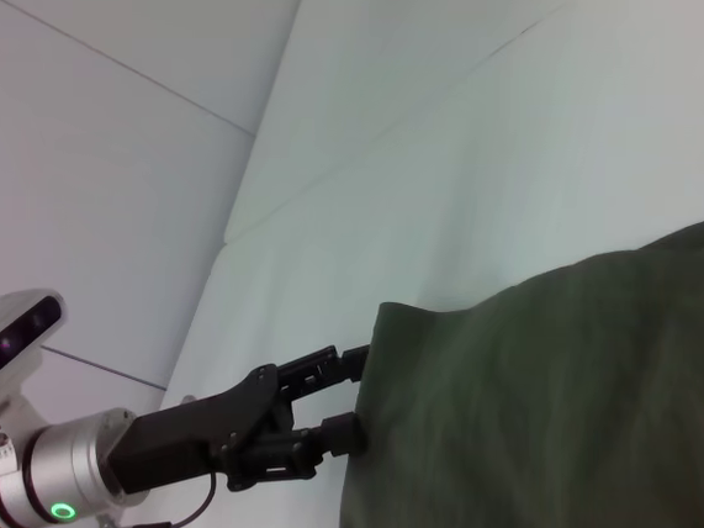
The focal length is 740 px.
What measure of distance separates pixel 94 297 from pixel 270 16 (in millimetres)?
512

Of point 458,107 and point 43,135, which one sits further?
point 43,135

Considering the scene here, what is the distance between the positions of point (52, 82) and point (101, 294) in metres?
0.277

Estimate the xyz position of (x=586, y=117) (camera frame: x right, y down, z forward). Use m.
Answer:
(0.132, -0.082, 0.417)

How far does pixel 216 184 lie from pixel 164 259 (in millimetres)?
135

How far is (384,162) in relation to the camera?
2.119 ft

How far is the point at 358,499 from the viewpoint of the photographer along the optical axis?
362mm

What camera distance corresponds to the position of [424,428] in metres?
0.338

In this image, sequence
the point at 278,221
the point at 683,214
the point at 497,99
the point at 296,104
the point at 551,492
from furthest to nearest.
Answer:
the point at 296,104 → the point at 278,221 → the point at 497,99 → the point at 683,214 → the point at 551,492

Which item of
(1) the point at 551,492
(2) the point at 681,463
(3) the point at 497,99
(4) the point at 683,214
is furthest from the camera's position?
(3) the point at 497,99

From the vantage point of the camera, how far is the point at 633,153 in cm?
37.2

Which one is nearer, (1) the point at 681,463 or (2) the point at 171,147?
(1) the point at 681,463

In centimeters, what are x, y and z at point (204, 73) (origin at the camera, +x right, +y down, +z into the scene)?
(-21.2, -27.4, 108.3)

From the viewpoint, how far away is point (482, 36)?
57.6cm

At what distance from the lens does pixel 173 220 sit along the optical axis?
102.0 centimetres

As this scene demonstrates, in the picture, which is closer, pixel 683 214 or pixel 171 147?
pixel 683 214

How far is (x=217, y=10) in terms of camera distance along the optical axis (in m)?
1.110

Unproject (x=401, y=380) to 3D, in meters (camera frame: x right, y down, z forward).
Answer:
(0.025, 0.060, 0.381)

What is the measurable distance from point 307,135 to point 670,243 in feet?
2.019

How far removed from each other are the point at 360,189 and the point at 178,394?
39.0 cm

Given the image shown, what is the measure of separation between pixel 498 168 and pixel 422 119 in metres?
0.152

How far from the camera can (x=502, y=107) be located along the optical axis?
0.504 m

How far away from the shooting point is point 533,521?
274 mm
